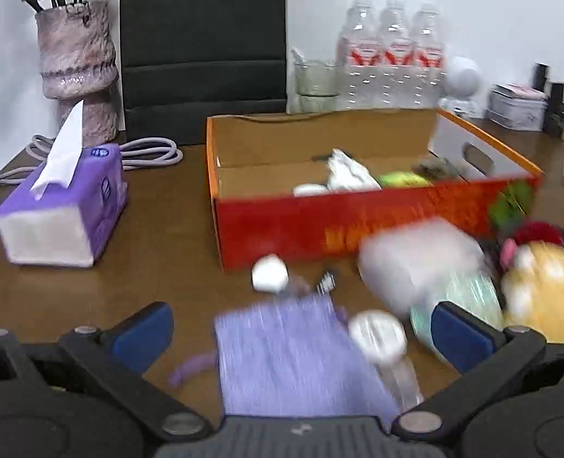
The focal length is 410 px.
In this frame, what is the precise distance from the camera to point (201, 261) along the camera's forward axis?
36.3cm

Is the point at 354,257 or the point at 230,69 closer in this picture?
the point at 354,257

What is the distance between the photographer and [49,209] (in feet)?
1.03

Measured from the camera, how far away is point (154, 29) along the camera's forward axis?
52.2 cm

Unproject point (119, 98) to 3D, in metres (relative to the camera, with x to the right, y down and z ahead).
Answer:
(-0.285, -0.223, 0.640)

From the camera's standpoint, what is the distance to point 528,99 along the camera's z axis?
679 millimetres

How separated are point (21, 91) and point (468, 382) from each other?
84.1 centimetres

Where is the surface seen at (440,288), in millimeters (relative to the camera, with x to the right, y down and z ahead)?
(105, 40, 255)

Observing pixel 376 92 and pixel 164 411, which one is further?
pixel 376 92

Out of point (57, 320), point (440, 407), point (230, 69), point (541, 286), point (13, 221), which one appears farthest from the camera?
point (230, 69)

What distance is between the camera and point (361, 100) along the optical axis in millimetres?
690

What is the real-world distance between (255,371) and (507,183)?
11.30 inches

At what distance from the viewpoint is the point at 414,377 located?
243 millimetres

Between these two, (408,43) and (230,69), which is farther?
(408,43)

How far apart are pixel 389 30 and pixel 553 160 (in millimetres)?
370

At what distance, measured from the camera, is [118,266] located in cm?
35.3

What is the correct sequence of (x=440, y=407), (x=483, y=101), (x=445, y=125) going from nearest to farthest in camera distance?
(x=440, y=407) < (x=445, y=125) < (x=483, y=101)

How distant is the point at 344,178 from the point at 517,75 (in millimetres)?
608

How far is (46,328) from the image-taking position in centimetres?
28.2

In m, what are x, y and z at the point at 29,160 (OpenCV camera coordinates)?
(-0.423, -0.107, 0.576)

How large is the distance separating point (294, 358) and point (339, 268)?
116mm

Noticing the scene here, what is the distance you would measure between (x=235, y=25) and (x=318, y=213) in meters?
0.37

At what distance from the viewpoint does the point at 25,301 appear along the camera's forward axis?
306 millimetres
